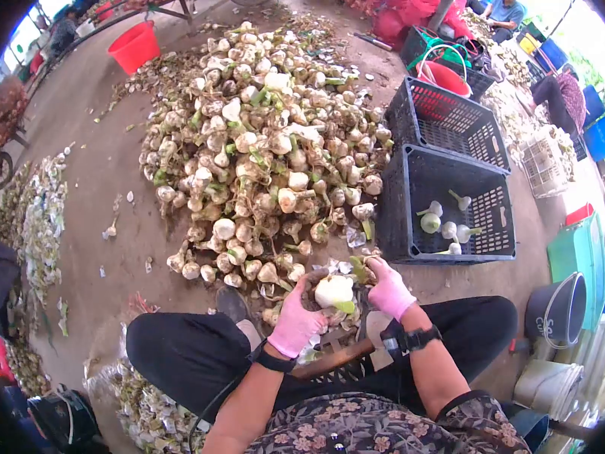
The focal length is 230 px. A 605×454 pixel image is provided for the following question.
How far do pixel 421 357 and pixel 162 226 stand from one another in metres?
0.811

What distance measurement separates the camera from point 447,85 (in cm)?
71.3

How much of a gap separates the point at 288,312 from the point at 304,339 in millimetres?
47

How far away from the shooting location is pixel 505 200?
1.794 feet

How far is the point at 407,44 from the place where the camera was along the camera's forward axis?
84.3 cm

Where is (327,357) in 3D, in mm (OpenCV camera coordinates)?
(55, 295, 463)

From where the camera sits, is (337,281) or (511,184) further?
(511,184)

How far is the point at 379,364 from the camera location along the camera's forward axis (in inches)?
23.29

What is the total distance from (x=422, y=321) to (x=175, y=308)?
70.8 cm

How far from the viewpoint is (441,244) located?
692 millimetres

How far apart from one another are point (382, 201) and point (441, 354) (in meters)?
0.501

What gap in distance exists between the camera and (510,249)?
1.663ft

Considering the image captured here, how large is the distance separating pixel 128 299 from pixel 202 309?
289 millimetres

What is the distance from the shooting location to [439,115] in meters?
0.751

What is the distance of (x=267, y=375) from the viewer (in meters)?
0.286

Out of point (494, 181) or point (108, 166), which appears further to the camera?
point (108, 166)

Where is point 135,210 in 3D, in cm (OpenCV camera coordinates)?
(-62.9, -5.8, 70.4)

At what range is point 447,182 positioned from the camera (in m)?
0.695

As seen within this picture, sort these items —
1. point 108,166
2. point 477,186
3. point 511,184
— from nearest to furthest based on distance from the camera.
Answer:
point 477,186, point 108,166, point 511,184

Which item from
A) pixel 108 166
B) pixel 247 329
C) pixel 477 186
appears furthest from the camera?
pixel 108 166

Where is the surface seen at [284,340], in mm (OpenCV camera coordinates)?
(-27, 161, 302)

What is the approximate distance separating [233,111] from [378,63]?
824 millimetres

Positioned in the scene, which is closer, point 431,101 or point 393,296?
point 393,296
